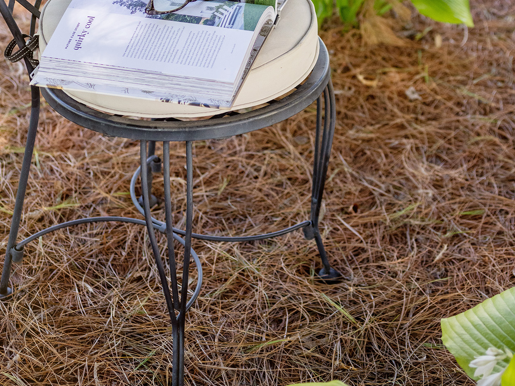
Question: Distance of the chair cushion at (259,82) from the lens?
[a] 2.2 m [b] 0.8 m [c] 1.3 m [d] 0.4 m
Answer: [c] 1.3 m

